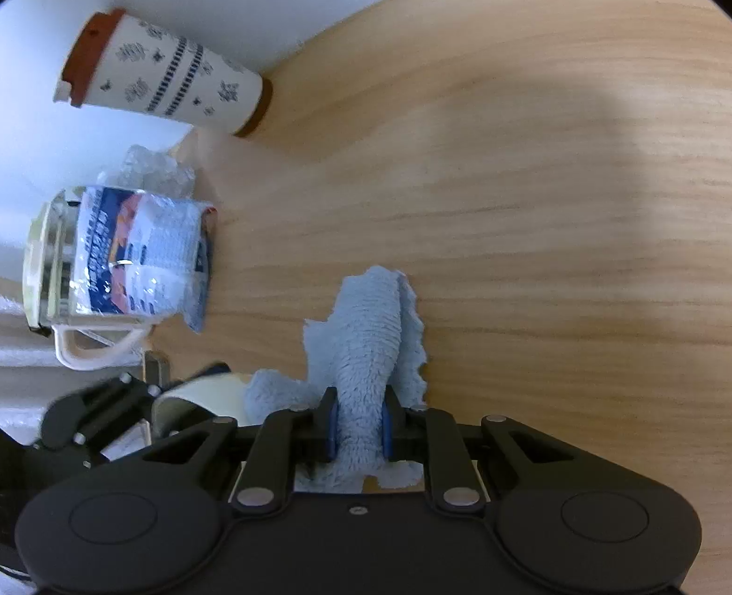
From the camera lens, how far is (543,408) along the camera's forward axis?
13.3 cm

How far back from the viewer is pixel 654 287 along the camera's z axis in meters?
0.107

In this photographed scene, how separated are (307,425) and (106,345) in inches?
17.98

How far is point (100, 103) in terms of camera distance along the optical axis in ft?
0.603

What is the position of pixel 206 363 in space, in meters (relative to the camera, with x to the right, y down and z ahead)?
(-0.158, 0.064, 0.320)

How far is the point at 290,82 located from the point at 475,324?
0.257 meters

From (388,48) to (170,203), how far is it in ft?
0.793

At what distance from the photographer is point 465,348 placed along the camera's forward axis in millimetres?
159

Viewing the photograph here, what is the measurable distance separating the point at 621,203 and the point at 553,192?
3.2cm

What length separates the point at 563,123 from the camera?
0.432 ft

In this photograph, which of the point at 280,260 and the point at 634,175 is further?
the point at 280,260

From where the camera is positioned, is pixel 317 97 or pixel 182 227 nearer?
pixel 317 97

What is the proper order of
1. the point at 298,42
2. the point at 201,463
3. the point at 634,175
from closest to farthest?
the point at 201,463 < the point at 634,175 < the point at 298,42

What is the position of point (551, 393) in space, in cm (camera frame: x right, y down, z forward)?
(8.0, 4.0, 13.2)

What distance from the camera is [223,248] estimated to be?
0.308 metres

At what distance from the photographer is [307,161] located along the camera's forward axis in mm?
240

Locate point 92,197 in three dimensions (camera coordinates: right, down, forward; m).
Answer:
(-0.274, -0.106, 0.266)

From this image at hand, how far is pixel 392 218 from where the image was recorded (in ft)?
0.626

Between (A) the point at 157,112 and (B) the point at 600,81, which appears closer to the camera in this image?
(B) the point at 600,81

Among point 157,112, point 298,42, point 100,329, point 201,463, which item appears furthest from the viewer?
point 100,329

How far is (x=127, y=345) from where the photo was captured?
40.6 centimetres

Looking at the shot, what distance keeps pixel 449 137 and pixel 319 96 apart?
4.93 inches

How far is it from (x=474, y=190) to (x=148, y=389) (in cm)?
21.8
